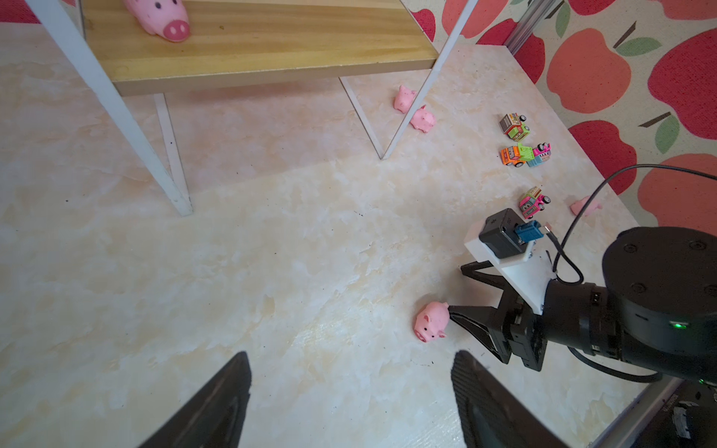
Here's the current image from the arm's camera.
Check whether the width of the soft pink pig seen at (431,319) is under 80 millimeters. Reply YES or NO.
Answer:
YES
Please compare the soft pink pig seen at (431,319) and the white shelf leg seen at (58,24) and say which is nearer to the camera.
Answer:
The white shelf leg
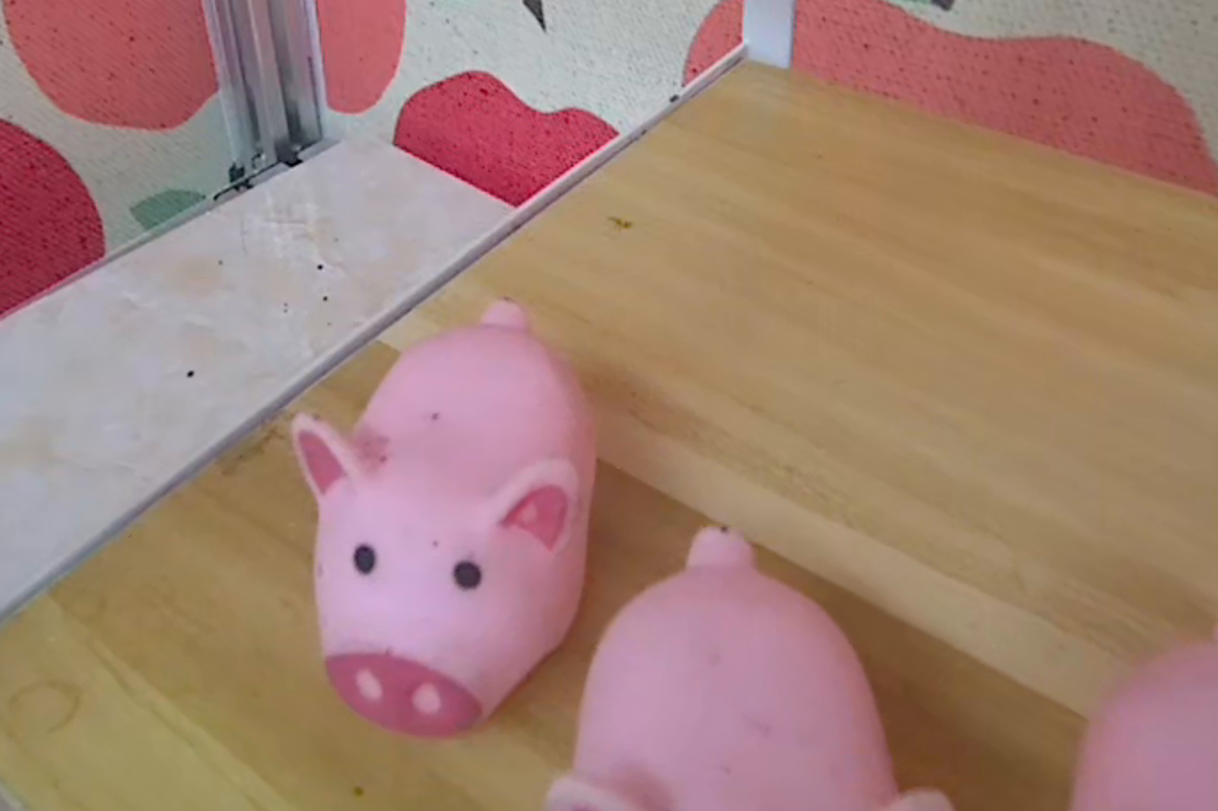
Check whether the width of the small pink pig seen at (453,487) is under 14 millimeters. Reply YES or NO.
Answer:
NO
